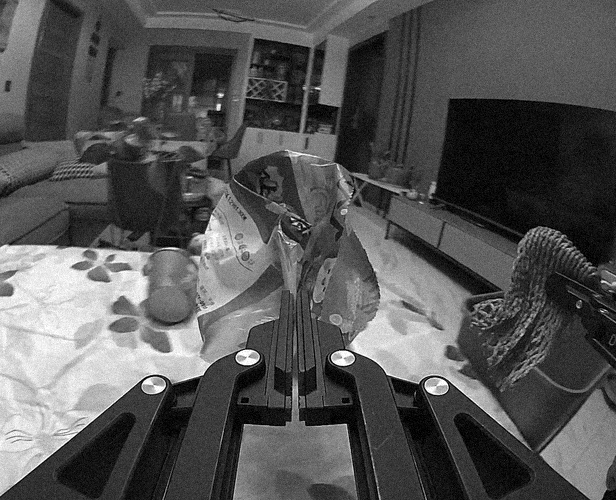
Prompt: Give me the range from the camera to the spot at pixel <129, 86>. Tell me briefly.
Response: I'd say 3.60 m.

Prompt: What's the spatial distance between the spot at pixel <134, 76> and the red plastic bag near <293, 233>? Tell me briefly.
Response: Around 5.14 m.

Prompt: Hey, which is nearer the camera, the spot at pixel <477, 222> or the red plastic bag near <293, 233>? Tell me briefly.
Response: That's the red plastic bag near <293, 233>.

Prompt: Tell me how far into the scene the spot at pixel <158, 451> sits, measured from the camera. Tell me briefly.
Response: 0.05 m or so.

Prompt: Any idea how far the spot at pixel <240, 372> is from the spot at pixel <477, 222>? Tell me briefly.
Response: I'd say 2.10 m.

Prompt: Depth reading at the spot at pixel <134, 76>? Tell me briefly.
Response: Roughly 3.56 m from the viewpoint.

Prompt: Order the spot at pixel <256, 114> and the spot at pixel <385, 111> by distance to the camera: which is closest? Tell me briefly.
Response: The spot at pixel <385, 111> is in front.

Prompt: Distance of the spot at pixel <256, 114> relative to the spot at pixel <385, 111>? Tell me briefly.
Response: That's roughly 2.30 m.

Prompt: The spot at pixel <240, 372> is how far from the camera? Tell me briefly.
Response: The depth is 0.07 m.

